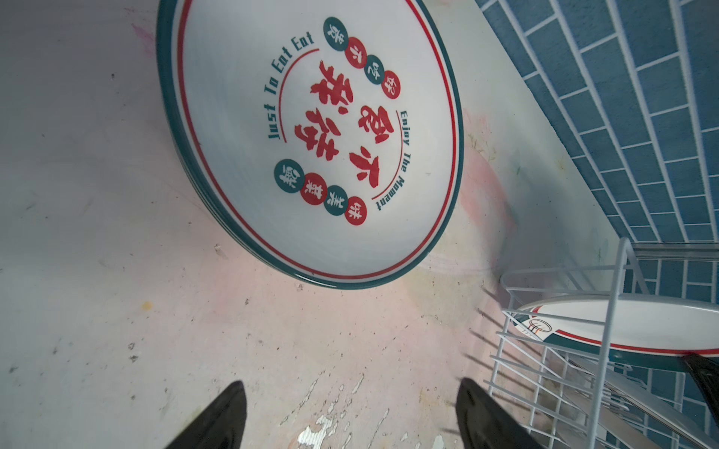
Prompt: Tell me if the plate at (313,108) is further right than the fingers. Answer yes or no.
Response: no

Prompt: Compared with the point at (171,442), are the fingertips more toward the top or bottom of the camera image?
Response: top

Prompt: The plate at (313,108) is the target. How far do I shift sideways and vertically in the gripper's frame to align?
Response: 0.8in to the left, then 3.5in up

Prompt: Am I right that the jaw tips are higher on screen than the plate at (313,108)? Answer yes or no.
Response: no

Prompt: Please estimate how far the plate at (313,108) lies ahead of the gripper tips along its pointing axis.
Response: around 4.6in

